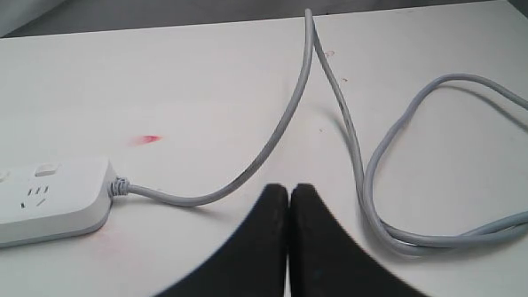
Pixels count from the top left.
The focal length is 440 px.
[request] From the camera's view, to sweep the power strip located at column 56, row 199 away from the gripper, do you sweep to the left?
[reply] Yes
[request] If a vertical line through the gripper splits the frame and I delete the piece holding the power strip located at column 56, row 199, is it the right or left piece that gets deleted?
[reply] Left
